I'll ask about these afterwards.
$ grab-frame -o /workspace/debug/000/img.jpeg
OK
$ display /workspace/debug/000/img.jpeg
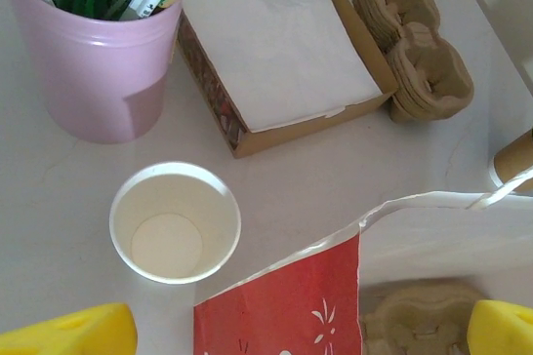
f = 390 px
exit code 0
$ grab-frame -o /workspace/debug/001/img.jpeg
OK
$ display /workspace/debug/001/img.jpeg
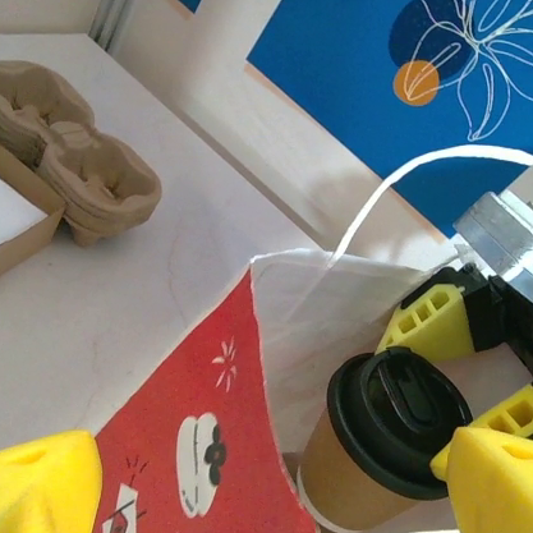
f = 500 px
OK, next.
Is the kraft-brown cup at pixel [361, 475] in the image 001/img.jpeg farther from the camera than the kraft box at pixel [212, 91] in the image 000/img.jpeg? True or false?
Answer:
false
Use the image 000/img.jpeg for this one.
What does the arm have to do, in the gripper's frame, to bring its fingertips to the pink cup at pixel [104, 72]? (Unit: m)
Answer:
left by 0.138, then up by 0.023, then forward by 0.207
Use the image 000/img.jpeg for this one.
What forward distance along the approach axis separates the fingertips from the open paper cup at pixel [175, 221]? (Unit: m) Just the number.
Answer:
0.231
